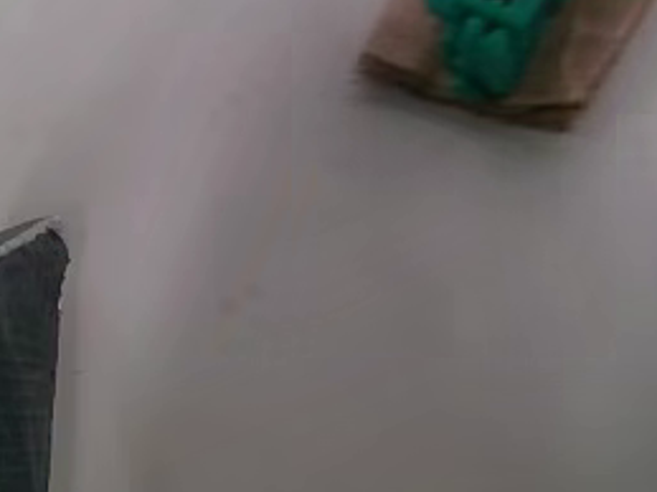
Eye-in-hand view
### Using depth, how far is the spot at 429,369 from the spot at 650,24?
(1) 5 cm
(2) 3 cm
1

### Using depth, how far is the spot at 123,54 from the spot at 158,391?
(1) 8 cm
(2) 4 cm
2

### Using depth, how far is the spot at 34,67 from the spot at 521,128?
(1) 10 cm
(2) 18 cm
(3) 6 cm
3

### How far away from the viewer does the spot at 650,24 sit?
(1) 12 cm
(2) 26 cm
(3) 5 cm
1

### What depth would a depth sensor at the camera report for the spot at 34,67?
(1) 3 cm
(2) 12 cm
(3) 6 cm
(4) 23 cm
2

